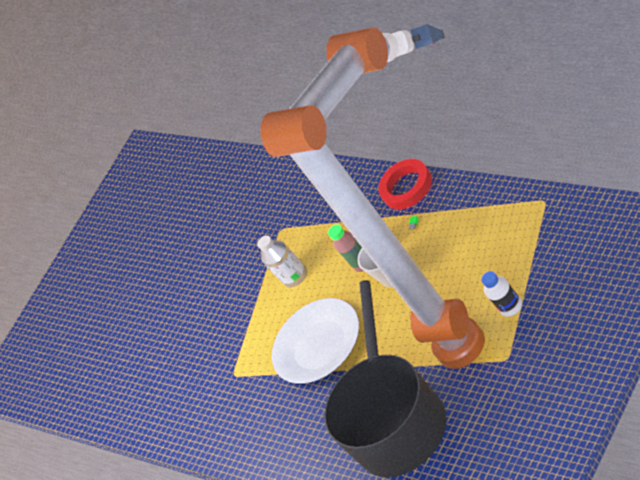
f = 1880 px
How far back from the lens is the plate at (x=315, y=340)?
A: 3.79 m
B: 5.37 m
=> A
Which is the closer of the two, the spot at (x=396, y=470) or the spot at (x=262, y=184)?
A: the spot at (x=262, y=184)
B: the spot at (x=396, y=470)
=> B
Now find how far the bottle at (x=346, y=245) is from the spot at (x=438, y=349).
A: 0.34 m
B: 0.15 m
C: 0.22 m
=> A
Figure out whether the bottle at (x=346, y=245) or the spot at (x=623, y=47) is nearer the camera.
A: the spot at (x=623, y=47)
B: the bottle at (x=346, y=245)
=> B
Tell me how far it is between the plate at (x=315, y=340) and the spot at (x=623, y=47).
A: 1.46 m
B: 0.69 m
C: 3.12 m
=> A
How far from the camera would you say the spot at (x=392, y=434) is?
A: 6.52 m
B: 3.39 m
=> B
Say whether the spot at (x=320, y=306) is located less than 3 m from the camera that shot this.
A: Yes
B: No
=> B
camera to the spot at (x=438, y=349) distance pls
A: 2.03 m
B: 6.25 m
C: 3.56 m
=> C
